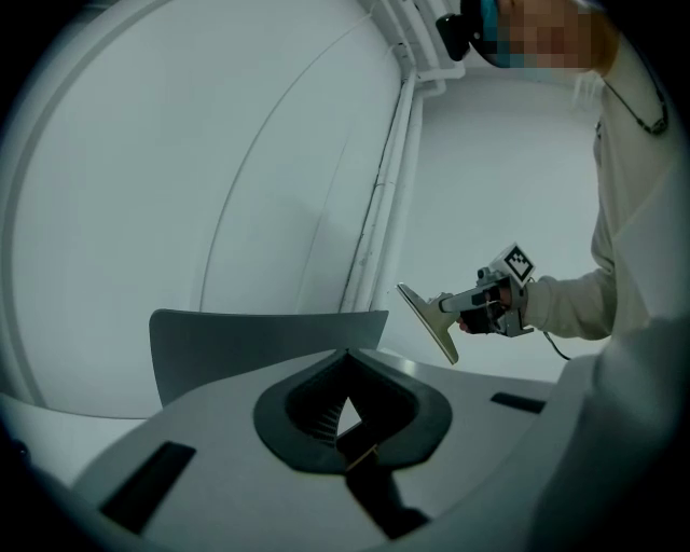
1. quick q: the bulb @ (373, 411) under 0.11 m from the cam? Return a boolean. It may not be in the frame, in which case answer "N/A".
N/A
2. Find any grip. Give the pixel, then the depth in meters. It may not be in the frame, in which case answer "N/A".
(466, 303), 0.24 m
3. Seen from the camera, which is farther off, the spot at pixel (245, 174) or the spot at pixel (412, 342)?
spot at pixel (412, 342)
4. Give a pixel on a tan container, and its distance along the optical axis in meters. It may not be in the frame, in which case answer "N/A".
N/A
